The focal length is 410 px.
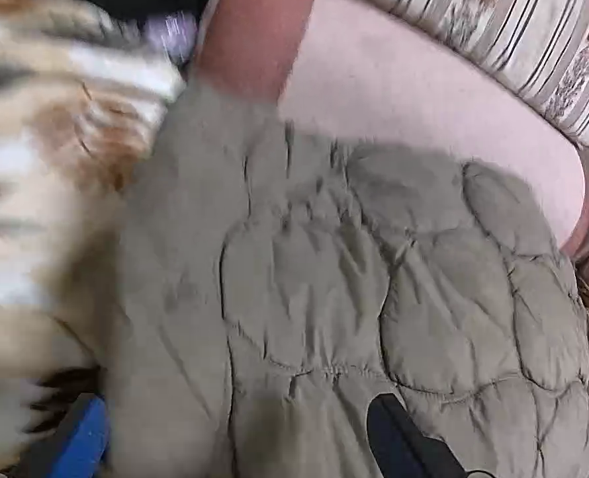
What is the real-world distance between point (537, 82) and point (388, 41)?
297mm

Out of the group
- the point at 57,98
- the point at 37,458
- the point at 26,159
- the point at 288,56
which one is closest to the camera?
the point at 37,458

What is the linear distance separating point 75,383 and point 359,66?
1.457ft

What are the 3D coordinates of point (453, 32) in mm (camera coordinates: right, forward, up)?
(226, 485, 290)

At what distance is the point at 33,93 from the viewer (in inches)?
11.71

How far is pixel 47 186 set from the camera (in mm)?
268

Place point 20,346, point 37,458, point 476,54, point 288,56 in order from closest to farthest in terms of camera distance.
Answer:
point 37,458 → point 20,346 → point 288,56 → point 476,54

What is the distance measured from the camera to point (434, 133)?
1.703 feet

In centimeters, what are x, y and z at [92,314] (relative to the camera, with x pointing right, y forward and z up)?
(-12.1, 22.1, -4.4)

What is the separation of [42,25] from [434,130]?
495mm

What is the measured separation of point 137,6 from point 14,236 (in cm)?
34.3

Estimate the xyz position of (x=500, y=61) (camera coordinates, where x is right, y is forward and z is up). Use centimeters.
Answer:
(31.9, 52.5, 27.7)

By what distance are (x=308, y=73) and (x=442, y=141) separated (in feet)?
0.674

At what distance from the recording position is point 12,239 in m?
0.225

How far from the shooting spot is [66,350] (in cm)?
19.9

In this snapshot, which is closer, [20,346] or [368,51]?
[20,346]

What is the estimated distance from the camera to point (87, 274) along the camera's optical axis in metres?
0.235

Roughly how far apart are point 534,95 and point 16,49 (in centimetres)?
73.1

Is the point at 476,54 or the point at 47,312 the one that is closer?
the point at 47,312

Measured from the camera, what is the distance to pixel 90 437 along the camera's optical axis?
3.25 inches

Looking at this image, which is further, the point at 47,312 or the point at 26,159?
the point at 26,159

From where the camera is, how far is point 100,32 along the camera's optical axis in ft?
1.216

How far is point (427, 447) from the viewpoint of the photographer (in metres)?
0.080
